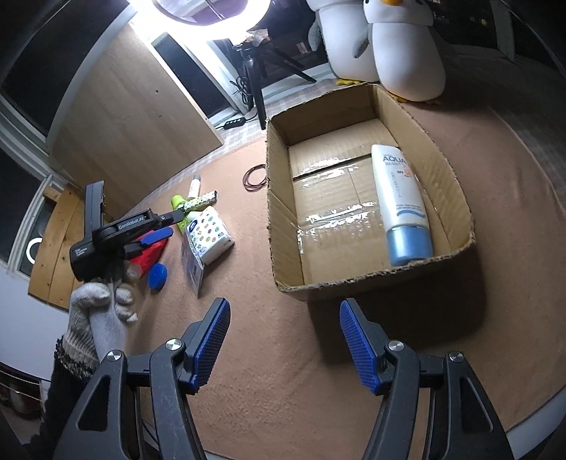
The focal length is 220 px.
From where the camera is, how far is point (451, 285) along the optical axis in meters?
0.158

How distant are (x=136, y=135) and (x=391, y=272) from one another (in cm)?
60.0

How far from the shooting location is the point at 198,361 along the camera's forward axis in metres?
0.068

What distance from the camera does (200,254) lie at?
28.2cm

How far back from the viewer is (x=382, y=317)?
0.590 ft

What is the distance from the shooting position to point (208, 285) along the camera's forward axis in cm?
29.3

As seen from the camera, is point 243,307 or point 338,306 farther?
point 243,307

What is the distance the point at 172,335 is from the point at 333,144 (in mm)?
377

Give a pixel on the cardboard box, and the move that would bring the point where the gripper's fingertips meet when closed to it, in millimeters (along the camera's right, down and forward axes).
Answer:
[283,226], offset (-2, -55, 90)

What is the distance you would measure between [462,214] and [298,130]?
259 millimetres

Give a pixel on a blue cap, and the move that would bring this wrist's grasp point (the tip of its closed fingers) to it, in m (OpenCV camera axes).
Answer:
(157, 276), offset (-0.229, 0.020, 0.214)

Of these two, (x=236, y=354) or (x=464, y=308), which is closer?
(x=464, y=308)

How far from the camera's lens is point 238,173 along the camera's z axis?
36.8cm

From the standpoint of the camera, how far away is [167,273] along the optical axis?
351mm

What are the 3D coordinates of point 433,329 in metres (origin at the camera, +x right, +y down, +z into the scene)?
(0.133, 0.075, 0.152)

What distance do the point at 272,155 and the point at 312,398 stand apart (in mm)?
277

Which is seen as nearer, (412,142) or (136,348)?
(412,142)

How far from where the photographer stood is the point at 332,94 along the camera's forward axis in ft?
0.827

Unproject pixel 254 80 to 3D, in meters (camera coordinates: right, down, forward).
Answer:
(-0.060, -0.325, 0.340)
